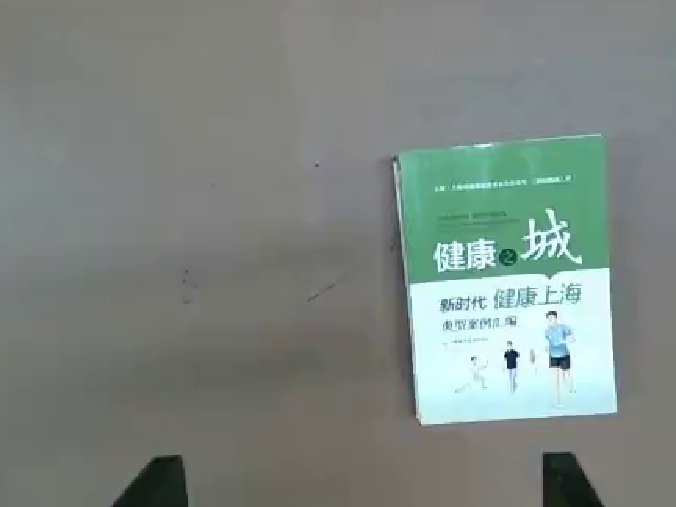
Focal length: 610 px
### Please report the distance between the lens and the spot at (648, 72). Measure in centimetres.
51.3cm

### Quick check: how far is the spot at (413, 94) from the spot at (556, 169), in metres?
0.143m

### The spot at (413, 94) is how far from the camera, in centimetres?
53.8cm

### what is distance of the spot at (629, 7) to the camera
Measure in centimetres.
50.9cm

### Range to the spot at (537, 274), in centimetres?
50.2cm

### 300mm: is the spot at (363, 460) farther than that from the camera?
yes

